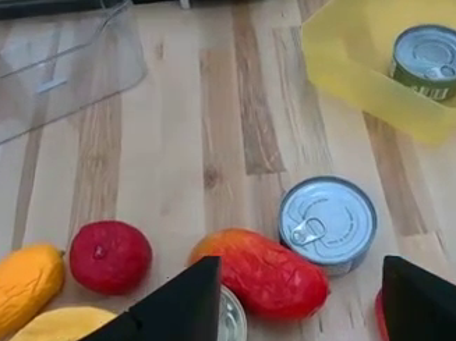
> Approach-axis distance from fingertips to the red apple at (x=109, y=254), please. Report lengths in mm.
232 mm
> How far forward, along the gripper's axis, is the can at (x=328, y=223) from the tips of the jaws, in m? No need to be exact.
0.27 m
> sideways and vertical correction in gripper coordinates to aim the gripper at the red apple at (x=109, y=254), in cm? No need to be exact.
13 cm left, 12 cm down
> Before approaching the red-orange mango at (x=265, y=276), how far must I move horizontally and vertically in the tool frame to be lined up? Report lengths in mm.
6 mm left, 125 mm down
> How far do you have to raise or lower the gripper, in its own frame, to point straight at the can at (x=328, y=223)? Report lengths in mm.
105 mm down
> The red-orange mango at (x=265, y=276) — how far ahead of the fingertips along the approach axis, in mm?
214 mm
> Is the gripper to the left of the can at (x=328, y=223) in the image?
yes
